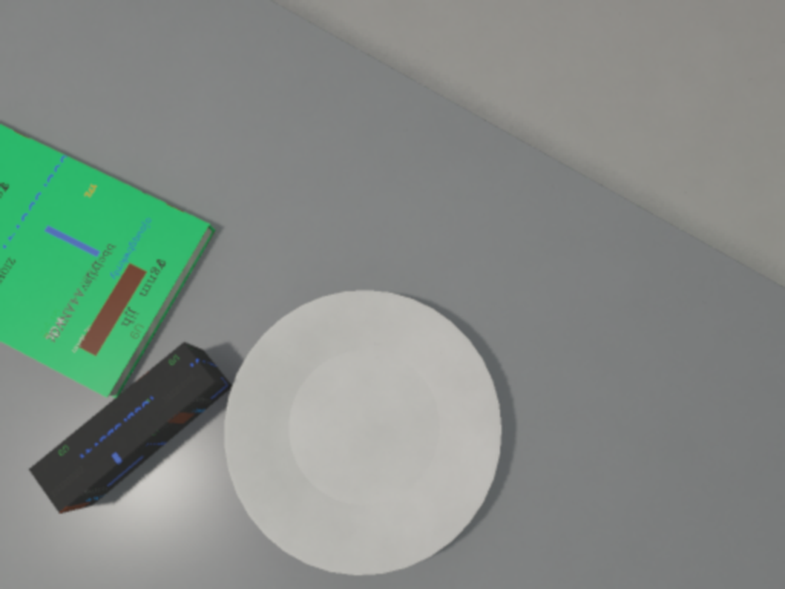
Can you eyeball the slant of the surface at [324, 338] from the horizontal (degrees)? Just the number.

26

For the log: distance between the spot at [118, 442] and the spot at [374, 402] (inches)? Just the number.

7.3

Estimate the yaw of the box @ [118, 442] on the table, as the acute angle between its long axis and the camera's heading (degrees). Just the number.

52

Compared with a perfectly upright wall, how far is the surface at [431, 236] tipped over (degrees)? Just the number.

90

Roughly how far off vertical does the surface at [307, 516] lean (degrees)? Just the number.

62

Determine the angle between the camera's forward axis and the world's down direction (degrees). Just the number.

13

